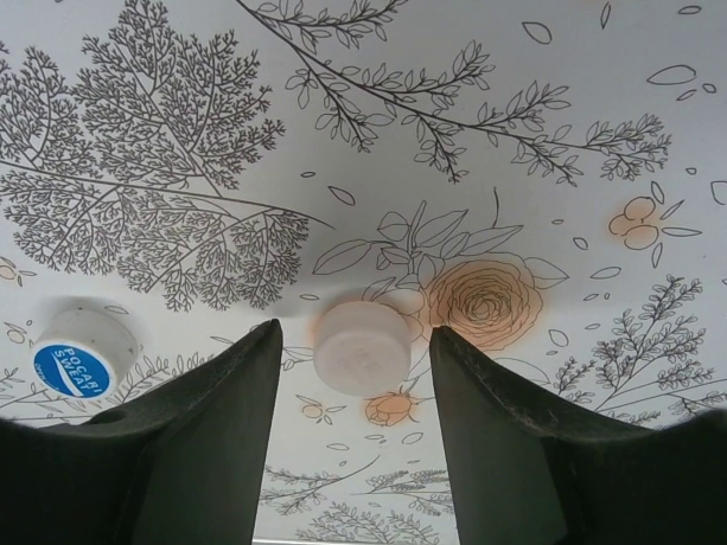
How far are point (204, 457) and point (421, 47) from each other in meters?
0.100

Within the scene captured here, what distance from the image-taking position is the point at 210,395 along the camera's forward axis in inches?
3.41

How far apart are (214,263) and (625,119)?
12.3cm

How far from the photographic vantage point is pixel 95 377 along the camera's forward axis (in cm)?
15.4

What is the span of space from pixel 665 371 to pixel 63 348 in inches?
8.11

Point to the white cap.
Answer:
(361, 346)

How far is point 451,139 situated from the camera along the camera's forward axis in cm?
12.4

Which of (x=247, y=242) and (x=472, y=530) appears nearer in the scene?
(x=472, y=530)

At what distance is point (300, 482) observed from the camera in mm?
208

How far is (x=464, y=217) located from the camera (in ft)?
0.445

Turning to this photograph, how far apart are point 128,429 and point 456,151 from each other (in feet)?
0.329

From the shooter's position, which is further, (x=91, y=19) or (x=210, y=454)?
(x=91, y=19)

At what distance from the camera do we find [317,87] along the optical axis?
117 mm

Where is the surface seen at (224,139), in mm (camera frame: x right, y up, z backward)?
(-37, 36, -125)

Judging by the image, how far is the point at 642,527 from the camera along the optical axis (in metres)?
0.045

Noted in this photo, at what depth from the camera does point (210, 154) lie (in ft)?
0.416

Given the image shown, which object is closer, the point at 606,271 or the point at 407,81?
the point at 407,81

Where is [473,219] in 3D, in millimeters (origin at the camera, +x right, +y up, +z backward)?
(32, 15, -136)
